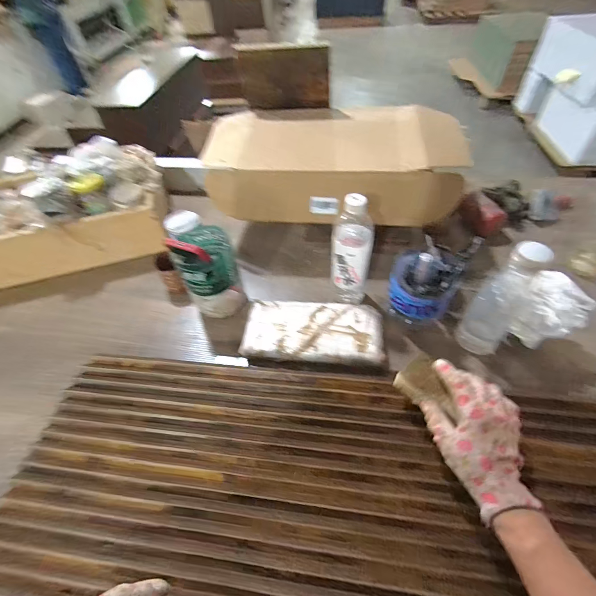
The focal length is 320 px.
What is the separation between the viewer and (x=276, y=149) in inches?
25.52

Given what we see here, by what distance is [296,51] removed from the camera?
683 millimetres

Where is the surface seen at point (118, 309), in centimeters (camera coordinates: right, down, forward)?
(-37.3, 2.3, 65.7)

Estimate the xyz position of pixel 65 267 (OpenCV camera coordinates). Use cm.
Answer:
(-53.7, -7.2, 73.1)

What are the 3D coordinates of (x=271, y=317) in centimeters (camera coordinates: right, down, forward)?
(-4.7, 3.4, 55.7)

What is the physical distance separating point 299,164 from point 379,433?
493 millimetres

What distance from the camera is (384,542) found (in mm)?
358

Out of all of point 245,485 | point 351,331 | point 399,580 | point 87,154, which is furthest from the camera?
point 87,154

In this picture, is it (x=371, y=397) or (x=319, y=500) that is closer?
(x=319, y=500)

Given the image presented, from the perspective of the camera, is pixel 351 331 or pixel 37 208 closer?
pixel 351 331

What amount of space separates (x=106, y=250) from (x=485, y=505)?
0.842 metres

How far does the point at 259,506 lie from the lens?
0.388 meters

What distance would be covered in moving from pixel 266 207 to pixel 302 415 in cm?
41.4

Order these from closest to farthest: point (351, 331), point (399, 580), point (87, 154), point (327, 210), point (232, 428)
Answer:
1. point (399, 580)
2. point (232, 428)
3. point (351, 331)
4. point (327, 210)
5. point (87, 154)

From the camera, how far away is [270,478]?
0.404m

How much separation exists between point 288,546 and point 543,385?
0.457 m

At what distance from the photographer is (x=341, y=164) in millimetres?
598

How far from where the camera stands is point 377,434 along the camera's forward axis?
16.63 inches

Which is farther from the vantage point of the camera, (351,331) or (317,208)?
(317,208)

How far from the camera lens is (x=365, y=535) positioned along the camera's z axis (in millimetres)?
363

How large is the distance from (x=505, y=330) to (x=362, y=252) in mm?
263

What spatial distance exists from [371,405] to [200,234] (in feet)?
1.344

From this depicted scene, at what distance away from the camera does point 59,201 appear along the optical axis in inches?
25.03
